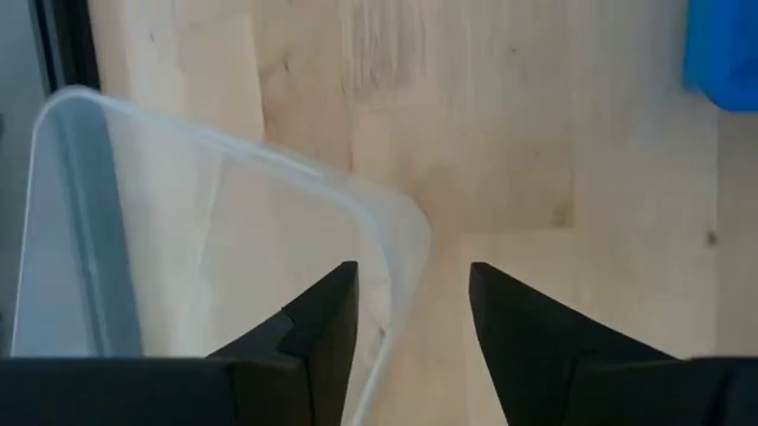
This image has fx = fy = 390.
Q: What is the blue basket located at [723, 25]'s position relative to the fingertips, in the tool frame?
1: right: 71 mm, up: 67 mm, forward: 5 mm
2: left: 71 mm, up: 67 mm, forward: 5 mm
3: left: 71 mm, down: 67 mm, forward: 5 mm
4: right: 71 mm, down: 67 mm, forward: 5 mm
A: 1
